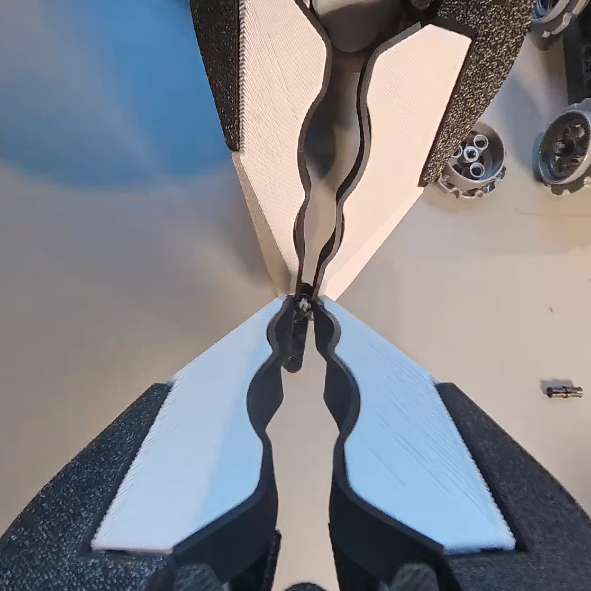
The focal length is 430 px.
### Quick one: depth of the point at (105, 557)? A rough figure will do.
The depth is 0.06 m.

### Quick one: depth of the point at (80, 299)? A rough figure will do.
The depth is 0.18 m.

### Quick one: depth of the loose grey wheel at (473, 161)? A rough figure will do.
The depth is 0.20 m.

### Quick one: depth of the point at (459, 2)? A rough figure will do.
The depth is 0.12 m.

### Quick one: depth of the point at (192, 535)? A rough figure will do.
The depth is 0.06 m.

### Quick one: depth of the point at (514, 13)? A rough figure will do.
The depth is 0.12 m.

